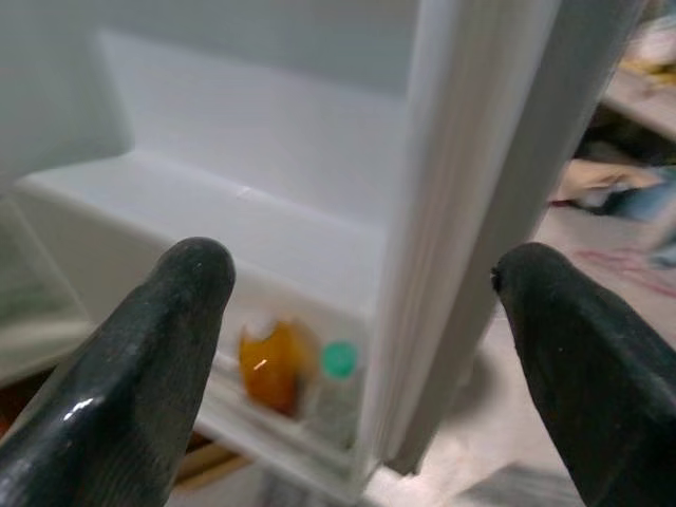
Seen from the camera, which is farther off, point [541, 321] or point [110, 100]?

point [110, 100]

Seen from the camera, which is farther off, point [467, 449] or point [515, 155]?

point [467, 449]

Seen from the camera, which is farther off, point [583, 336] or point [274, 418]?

point [274, 418]

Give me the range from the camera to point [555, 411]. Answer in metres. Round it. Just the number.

0.08

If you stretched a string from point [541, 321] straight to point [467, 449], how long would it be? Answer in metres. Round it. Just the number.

0.87

